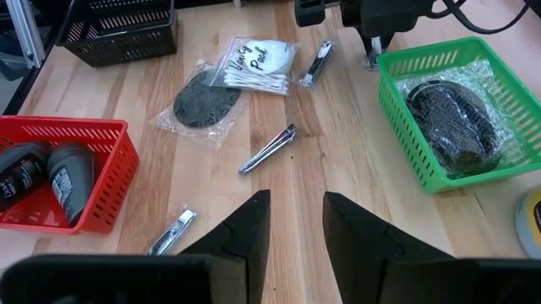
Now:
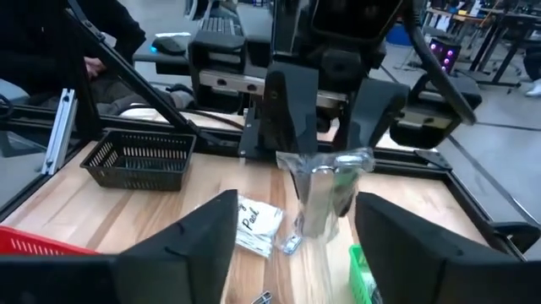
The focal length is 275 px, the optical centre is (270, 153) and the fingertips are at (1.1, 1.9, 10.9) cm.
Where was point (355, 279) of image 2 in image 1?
[386, 91]
